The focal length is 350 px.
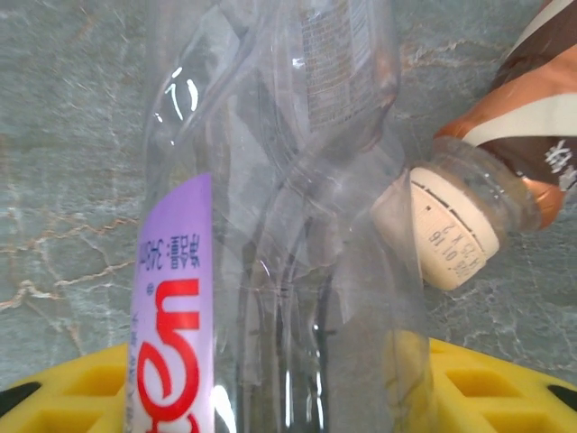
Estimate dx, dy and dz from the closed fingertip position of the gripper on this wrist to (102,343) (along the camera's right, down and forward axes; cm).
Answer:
(-6.1, 0.6, 1.8)

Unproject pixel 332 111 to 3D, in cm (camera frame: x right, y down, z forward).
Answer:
(1.5, -3.7, 12.8)

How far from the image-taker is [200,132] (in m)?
0.131

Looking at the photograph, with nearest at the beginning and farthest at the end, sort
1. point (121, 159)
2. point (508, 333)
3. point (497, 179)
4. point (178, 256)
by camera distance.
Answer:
1. point (178, 256)
2. point (497, 179)
3. point (508, 333)
4. point (121, 159)

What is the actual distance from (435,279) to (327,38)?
0.100 metres

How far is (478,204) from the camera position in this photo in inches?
3.23

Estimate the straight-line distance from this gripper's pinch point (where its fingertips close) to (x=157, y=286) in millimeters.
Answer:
52

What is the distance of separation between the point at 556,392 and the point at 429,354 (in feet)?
0.071

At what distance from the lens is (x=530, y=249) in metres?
0.111

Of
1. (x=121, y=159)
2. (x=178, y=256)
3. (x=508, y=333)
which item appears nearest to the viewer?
(x=178, y=256)

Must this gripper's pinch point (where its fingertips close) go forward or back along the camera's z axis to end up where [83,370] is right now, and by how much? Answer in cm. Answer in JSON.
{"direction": "back", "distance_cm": 2.6}

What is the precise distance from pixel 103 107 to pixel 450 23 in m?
0.137

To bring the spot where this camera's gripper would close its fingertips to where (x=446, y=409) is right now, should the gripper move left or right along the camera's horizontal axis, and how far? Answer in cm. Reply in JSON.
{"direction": "right", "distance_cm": 2.5}

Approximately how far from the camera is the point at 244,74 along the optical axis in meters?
0.135

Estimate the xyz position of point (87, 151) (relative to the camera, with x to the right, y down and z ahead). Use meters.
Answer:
(-0.076, -0.023, 0.129)

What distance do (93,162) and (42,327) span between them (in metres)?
0.058

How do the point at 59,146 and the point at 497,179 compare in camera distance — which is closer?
the point at 497,179

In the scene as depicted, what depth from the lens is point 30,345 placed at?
0.371 feet

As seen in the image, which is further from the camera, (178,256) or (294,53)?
(294,53)

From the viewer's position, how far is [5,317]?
116 millimetres

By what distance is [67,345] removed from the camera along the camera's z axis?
112 mm

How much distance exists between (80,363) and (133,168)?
0.244 feet

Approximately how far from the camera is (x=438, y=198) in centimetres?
8.5

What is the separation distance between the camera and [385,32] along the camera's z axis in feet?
0.439

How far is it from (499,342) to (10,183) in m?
0.175

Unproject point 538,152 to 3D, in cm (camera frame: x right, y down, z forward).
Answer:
(5.6, -1.4, 7.9)
